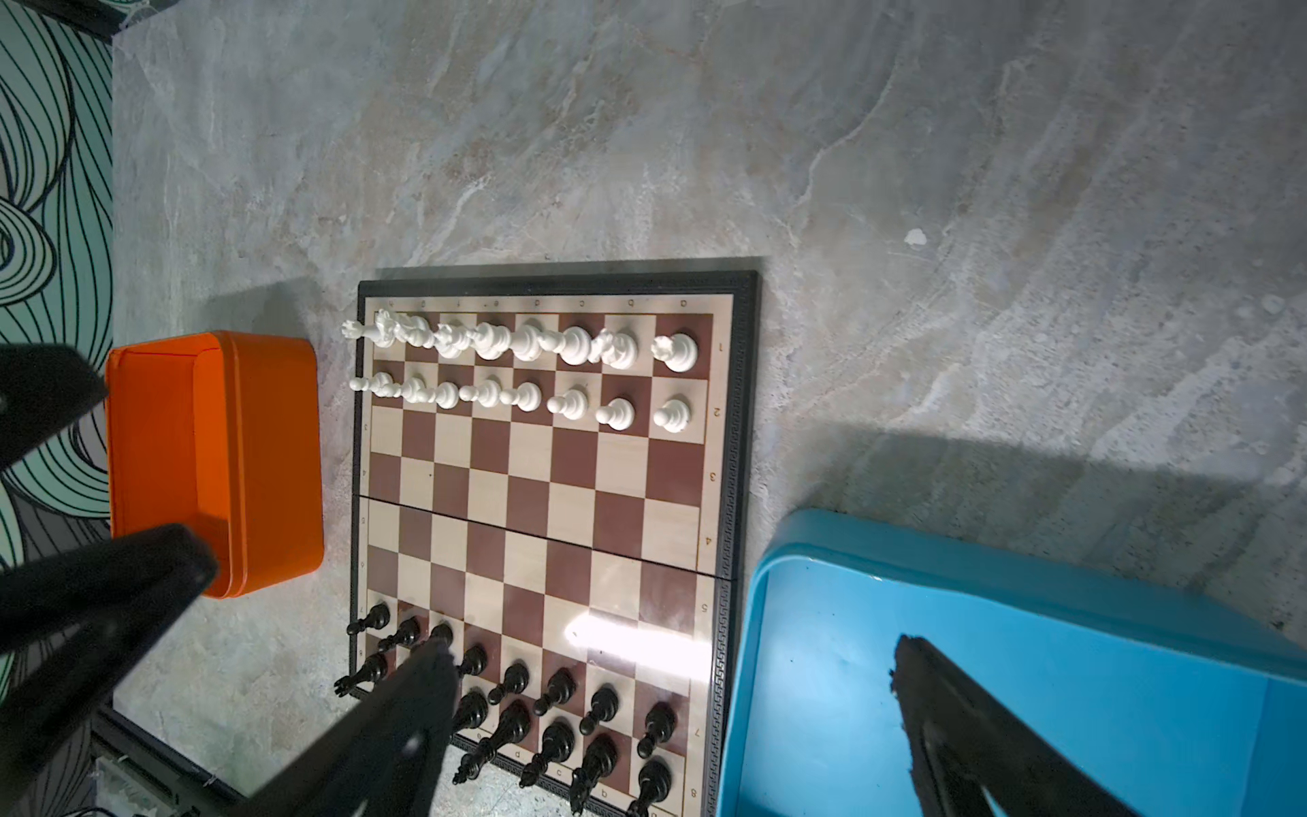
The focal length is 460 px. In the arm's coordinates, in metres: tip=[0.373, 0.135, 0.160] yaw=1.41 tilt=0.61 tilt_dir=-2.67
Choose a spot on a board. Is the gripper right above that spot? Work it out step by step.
Board: at (551, 532)
Spot straight below the gripper: (781, 511)
Gap right in the picture ≈ -0.132 m
Gap up in the picture ≈ -0.018 m
Picture right, in the arm's axes = (cos(yaw), sin(yaw)) = (cos(1.41), sin(1.41)) = (0.160, 0.987)
Picture up, in the arm's axes = (-sin(yaw), cos(yaw)) = (-0.987, 0.160)
Move = gap right × picture right + gap up × picture up = -0.132 × (0.160, 0.987) + (-0.018) × (-0.987, 0.160) = (-0.003, -0.133) m
Goal = tip + move = (0.373, 0.135) + (-0.003, -0.133) = (0.370, 0.002) m
Distance to move = √((-0.003)² + (-0.133)²) = 0.133 m
Lined up (within 0.02 m)? 0.133 ≥ 0.02, so no
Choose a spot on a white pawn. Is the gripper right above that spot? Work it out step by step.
White pawn: at (615, 415)
Spot straight below the gripper: (781, 511)
Gap right in the picture ≈ -0.085 m
Gap up in the picture ≈ 0.047 m
Picture right, in the arm's axes = (cos(yaw), sin(yaw)) = (cos(1.41), sin(1.41)) = (0.160, 0.987)
Picture up, in the arm's axes = (-sin(yaw), cos(yaw)) = (-0.987, 0.160)
Move = gap right × picture right + gap up × picture up = -0.085 × (0.160, 0.987) + 0.047 × (-0.987, 0.160) = (-0.060, -0.076) m
Goal = tip + move = (0.373, 0.135) + (-0.060, -0.076) = (0.313, 0.059) m
Distance to move = √((-0.060)² + (-0.076)²) = 0.097 m
Lined up (within 0.02 m)? 0.097 ≥ 0.02, so no
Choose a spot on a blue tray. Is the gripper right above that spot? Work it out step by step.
Blue tray: at (1159, 687)
Spot straight below the gripper: (781, 511)
Gap right in the picture ≈ 0.147 m
Gap up in the picture ≈ -0.054 m
Picture right, in the arm's axes = (cos(yaw), sin(yaw)) = (cos(1.41), sin(1.41)) = (0.160, 0.987)
Picture up, in the arm's axes = (-sin(yaw), cos(yaw)) = (-0.987, 0.160)
Move = gap right × picture right + gap up × picture up = 0.147 × (0.160, 0.987) + (-0.054) × (-0.987, 0.160) = (0.077, 0.136) m
Goal = tip + move = (0.373, 0.135) + (0.077, 0.136) = (0.450, 0.271) m
Distance to move = √(0.077² + 0.136²) = 0.156 m
Lined up (within 0.02 m)? 0.156 ≥ 0.02, so no
